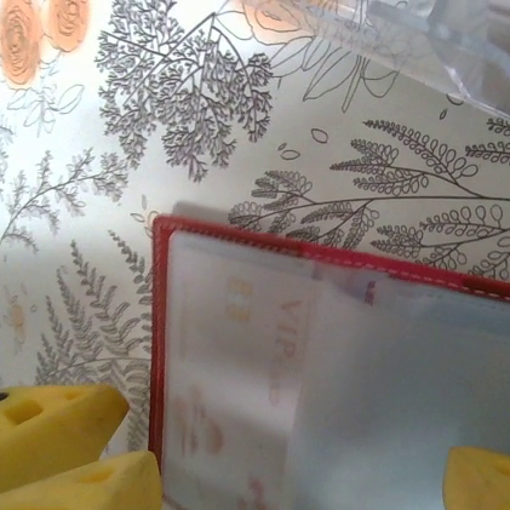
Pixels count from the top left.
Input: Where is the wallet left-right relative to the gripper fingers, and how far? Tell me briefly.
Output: 0.2 inches to the right, approximately.
